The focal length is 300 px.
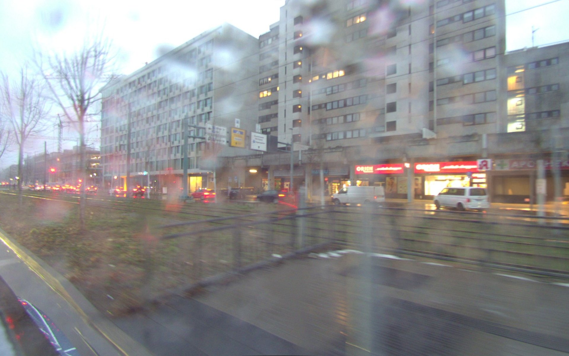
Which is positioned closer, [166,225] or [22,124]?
[166,225]

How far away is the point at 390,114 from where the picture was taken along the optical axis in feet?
145

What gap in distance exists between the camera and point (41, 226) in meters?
9.59

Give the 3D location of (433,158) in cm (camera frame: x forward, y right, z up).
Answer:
(3502, 1814, 213)

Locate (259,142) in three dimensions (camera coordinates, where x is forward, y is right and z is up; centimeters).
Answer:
(3216, -225, 364)

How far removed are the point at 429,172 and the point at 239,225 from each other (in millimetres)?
27624

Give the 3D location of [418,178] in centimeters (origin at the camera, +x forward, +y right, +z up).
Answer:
(3802, 1774, -19)

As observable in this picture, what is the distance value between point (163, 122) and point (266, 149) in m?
47.1

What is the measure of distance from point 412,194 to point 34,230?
109 feet

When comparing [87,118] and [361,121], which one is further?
[361,121]

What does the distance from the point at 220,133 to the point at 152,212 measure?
13.6 metres

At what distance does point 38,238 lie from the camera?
7.45 metres

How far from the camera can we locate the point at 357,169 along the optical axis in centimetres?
3743

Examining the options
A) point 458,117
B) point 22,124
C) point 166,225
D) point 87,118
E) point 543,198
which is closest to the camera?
point 87,118

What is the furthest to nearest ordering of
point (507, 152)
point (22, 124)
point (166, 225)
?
point (507, 152), point (22, 124), point (166, 225)

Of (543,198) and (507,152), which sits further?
(507,152)

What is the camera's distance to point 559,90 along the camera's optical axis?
10994mm

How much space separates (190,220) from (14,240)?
5709mm

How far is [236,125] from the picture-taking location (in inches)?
1177

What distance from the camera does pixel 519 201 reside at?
102 feet

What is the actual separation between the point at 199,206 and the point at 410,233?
54.2 ft

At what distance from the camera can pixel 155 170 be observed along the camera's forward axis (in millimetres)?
72256

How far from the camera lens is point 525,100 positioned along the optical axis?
41783mm
